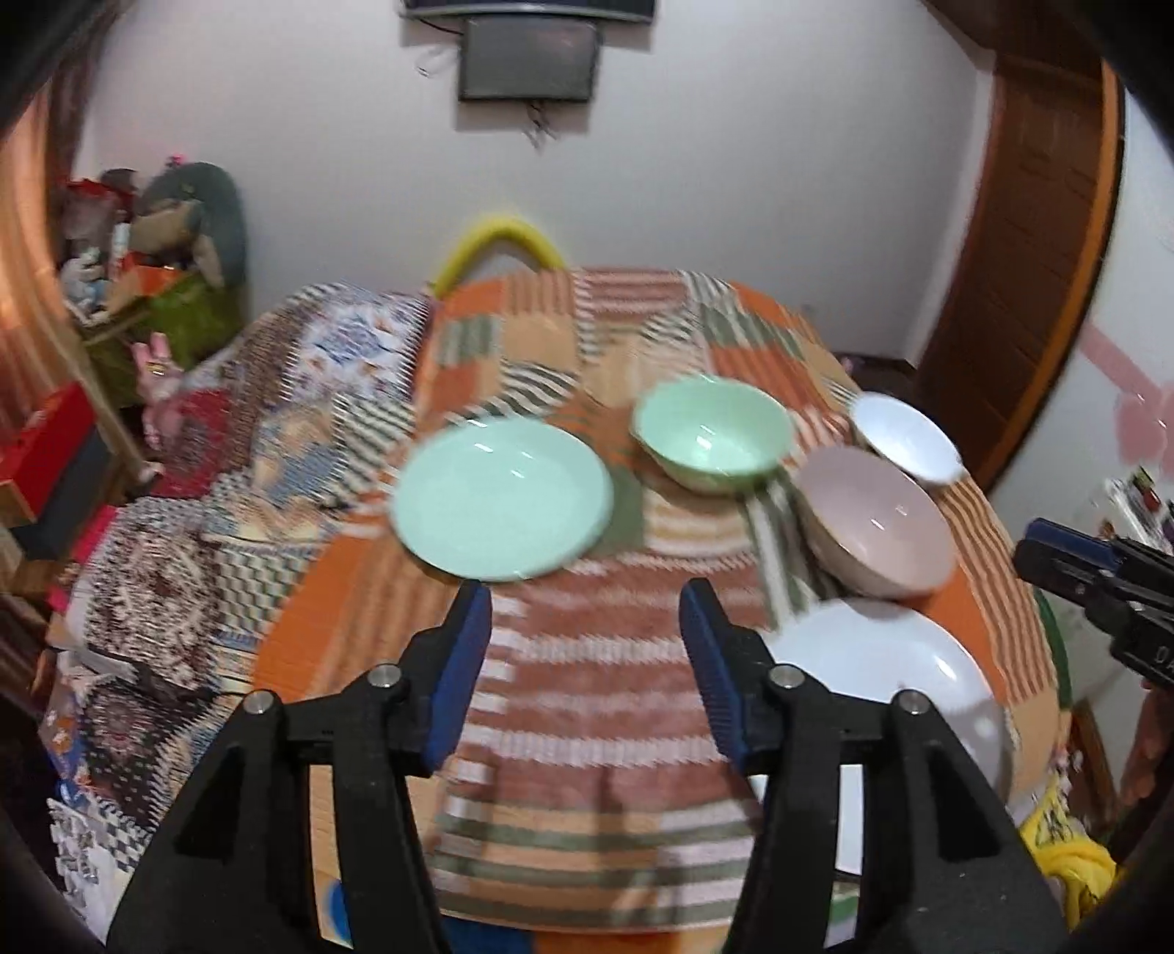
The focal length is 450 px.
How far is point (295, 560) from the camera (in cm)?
41.8
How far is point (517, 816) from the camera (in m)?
0.193
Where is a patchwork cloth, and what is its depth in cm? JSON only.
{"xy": [588, 803], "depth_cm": 20.1}
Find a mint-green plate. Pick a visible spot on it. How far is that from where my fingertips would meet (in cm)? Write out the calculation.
Where the fingertips would meet: pixel (588, 592), depth ~ 13.1 cm
Mint-green plate: pixel (495, 501), depth ~ 37.5 cm
Ahead = object depth - fingertip depth = 37.5 - 13.1 = 24.4 cm
Right of the fingertips ~ -7.9 cm
Down from the fingertips ~ -1.2 cm
Total distance = sqrt(ahead**2 + right**2 + down**2) = sqrt(24.4**2 + (-7.9)**2 + (-1.2)**2) = 25.7 cm
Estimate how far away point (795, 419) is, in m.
0.463
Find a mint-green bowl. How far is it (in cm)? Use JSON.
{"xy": [719, 435], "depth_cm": 43.6}
